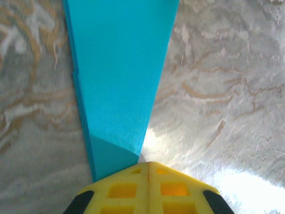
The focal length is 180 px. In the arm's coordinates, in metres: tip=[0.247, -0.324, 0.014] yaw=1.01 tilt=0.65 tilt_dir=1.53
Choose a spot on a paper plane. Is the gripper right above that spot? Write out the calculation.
Paper plane: pixel (120, 67)
Going straight down, the gripper lands at: (145, 171)
Gap right in the picture: about -0.015 m
Gap up in the picture: about 0.053 m
Picture right, in the arm's axes = (cos(yaw), sin(yaw)) = (cos(1.01), sin(1.01)) = (0.532, 0.847)
Picture up, in the arm's axes = (-sin(yaw), cos(yaw)) = (-0.847, 0.532)
Move = gap right * picture right + gap up * picture up = -0.015 * (0.532, 0.847) + 0.053 * (-0.847, 0.532) = (-0.053, 0.015) m
Goal = tip + move = (0.247, -0.324) + (-0.053, 0.015) = (0.194, -0.309) m
Length of the move = sqrt((-0.053)^2 + 0.015^2) = 0.055 m
Lined up (within 0.02 m)? 0.055 >= 0.02, so no
